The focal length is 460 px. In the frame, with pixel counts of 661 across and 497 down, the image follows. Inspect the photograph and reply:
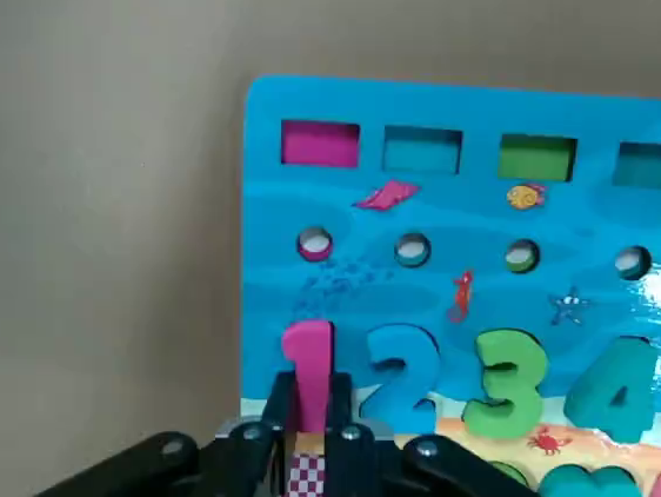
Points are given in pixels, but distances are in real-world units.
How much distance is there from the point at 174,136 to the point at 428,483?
4.85 inches

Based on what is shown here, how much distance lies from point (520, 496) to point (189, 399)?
120 millimetres

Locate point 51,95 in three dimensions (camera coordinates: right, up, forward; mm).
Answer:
(-89, 49, 146)

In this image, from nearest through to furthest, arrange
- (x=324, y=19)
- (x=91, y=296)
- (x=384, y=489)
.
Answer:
(x=384, y=489), (x=324, y=19), (x=91, y=296)

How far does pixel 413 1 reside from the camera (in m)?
0.14

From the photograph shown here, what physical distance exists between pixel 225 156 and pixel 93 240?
0.05 meters

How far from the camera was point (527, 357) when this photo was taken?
15.1cm

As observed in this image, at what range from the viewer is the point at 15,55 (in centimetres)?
14.4

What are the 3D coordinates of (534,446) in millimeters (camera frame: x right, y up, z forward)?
(74, -72, 163)

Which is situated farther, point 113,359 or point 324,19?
point 113,359

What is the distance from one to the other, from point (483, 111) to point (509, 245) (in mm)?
44

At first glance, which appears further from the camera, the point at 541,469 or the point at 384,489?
the point at 541,469

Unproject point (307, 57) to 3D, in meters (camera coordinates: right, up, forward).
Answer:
(-0.007, 0.060, 0.142)

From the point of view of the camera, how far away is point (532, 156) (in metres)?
0.14

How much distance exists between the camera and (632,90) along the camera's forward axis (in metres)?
0.14

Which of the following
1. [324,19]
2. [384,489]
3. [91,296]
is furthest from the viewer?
[91,296]

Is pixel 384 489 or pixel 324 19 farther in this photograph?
pixel 324 19

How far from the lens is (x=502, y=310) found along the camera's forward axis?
153 mm

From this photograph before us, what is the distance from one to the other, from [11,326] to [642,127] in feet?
0.73

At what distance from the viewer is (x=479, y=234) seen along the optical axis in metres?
0.15

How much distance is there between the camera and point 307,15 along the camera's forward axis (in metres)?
0.14

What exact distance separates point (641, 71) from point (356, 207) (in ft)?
0.33

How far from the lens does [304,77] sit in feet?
0.46
